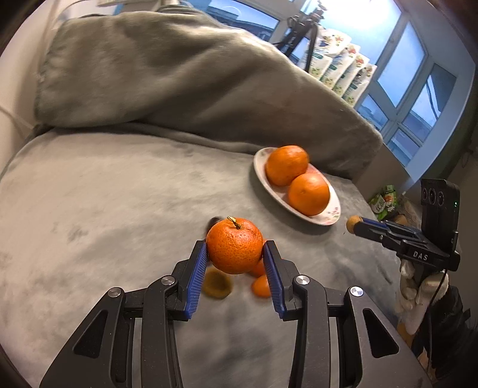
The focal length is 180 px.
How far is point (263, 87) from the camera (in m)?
0.26
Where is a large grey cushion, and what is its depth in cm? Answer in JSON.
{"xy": [179, 81], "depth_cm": 20.7}
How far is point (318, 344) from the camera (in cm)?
4.1
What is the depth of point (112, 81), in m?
0.18
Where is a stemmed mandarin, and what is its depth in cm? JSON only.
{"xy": [234, 245], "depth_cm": 11.0}
